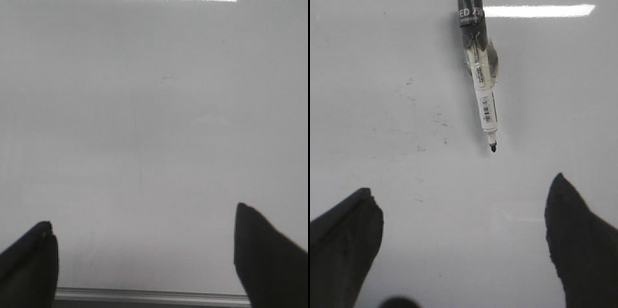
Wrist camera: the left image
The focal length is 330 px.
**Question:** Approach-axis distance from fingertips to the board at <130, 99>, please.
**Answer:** 0.19 m

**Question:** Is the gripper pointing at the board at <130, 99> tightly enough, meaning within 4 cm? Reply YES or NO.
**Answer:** YES

